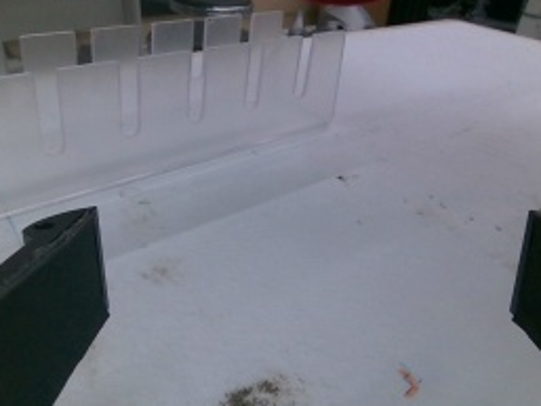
Along the camera's viewing axis, the surface at column 7, row 114 is 195 millimeters out.
Between the surface at column 7, row 114 and the surface at column 523, row 85, the distance is 448 millimeters.
Of the pair the surface at column 434, row 144 and the rack at column 78, row 102, the one farther out is the surface at column 434, row 144.
Straight-line distance, the surface at column 156, row 341 to the rack at column 78, row 102: 119 millimeters.
The depth of the surface at column 156, row 341 is 166 millimeters.
The surface at column 165, row 346 has a depth from the camera of 165 millimeters.
